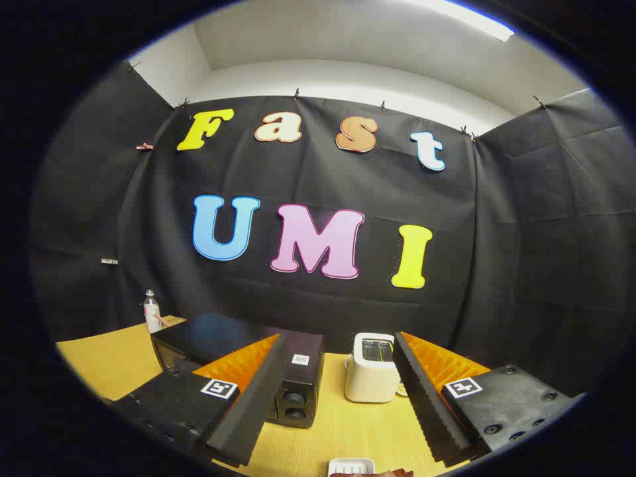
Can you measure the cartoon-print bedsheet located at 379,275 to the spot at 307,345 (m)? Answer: No cartoon-print bedsheet in view
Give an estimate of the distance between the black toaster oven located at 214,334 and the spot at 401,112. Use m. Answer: 1.361 m
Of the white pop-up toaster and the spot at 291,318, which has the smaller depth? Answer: The white pop-up toaster
